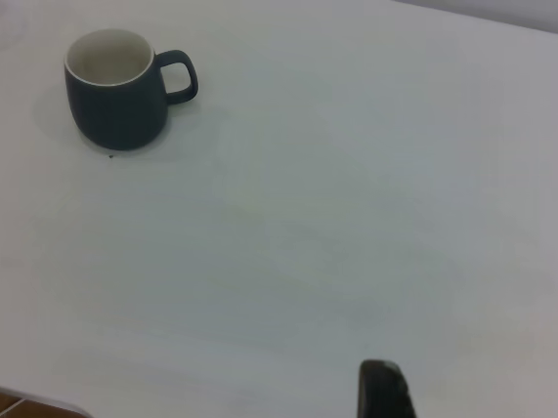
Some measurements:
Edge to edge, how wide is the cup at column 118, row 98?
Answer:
approx. 10.9 cm
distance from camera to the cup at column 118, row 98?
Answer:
approx. 53.3 cm
